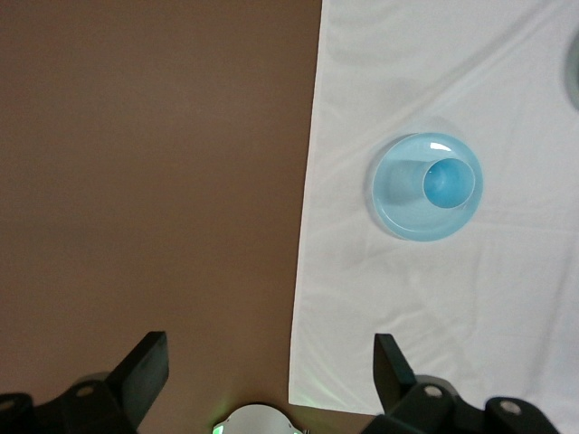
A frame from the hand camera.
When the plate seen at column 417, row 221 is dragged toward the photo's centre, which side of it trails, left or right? right
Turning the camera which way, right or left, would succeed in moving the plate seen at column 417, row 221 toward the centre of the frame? right
